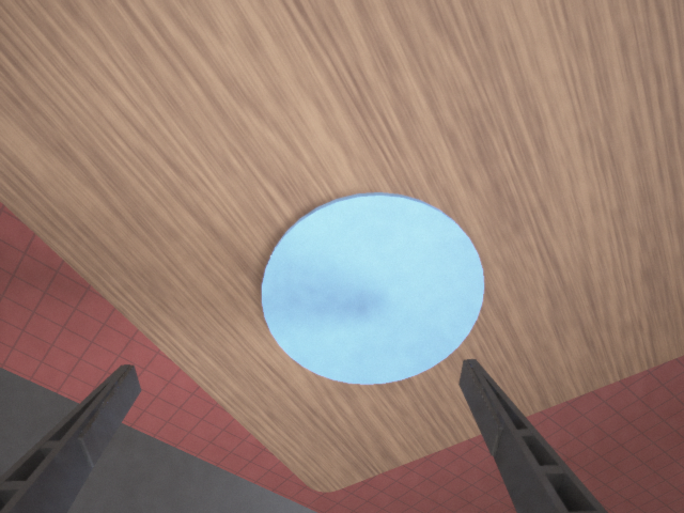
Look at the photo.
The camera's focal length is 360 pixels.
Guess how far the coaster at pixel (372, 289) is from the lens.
14.3 centimetres
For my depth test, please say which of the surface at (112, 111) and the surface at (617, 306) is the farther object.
the surface at (617, 306)
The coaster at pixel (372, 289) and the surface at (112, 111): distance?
10.8 centimetres
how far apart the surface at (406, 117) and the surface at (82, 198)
11.7 centimetres
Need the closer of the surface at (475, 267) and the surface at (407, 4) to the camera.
the surface at (407, 4)
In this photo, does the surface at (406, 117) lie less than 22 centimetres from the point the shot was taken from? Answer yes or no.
yes
